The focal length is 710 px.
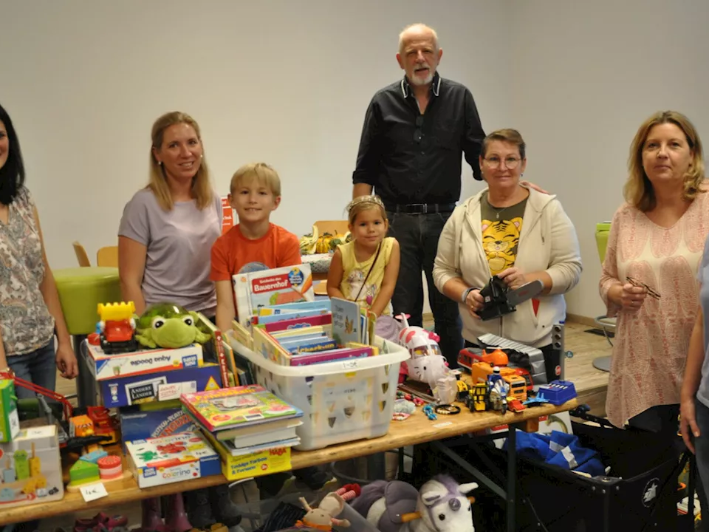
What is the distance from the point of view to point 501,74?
256 inches

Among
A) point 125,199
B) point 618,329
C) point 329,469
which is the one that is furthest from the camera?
point 125,199

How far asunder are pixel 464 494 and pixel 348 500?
0.48m

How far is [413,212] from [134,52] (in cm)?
290

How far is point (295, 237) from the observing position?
2.52 meters

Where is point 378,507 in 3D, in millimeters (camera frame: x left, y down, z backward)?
(-81, 817, -2392)

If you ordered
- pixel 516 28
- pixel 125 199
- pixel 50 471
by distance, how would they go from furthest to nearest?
pixel 516 28 > pixel 125 199 > pixel 50 471

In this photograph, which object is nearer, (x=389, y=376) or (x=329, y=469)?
(x=389, y=376)

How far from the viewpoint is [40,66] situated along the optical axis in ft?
15.5

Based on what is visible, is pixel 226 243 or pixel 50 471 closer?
pixel 50 471

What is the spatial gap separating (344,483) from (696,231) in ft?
5.49

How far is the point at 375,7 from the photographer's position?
5.89 metres

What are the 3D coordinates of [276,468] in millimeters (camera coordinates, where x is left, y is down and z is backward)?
(184, 478, -1666)

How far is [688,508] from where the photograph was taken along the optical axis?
8.06 feet

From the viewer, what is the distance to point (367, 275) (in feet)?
8.95

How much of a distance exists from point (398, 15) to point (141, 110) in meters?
2.37

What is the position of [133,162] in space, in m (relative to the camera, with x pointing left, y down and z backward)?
(1.60, -0.75, -5.08)

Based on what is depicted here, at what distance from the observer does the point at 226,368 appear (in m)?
1.86

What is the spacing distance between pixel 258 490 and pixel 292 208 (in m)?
2.99

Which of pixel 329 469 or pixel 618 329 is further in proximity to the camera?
pixel 329 469

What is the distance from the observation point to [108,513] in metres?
2.86

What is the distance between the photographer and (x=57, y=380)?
4892mm

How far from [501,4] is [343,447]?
5.68 m
